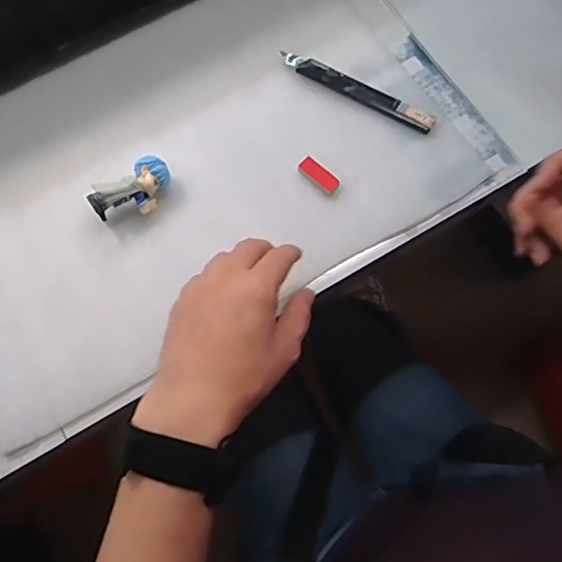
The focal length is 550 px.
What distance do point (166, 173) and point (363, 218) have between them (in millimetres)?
155

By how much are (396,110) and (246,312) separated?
24.2cm

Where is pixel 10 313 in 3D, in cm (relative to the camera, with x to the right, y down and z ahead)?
(-20.2, 2.4, 40.8)

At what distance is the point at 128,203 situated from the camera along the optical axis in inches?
16.59

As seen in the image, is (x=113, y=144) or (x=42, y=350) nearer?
(x=42, y=350)

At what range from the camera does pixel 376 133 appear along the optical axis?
0.441 metres

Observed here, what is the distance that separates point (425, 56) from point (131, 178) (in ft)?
0.881

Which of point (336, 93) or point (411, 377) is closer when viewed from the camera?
point (336, 93)

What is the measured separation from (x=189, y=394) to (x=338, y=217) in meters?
0.201

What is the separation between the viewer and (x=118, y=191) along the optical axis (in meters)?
0.402

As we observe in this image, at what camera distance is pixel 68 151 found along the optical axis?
44.4 cm

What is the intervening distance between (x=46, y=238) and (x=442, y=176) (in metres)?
0.311

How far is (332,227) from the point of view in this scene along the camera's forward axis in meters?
0.420

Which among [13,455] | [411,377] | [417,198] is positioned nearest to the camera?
[13,455]

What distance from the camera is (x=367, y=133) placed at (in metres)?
0.440

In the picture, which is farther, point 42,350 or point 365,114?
point 365,114

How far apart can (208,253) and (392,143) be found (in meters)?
0.172

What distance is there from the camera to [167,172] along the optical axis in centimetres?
41.9

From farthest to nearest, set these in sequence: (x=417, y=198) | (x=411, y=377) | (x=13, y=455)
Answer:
(x=411, y=377) → (x=417, y=198) → (x=13, y=455)

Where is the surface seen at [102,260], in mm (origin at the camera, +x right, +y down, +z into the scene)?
(-136, -16, 416)

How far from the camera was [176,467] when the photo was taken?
0.269 meters

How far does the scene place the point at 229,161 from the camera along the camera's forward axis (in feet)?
1.431

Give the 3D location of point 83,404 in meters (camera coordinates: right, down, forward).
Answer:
(-0.139, 0.087, 0.385)
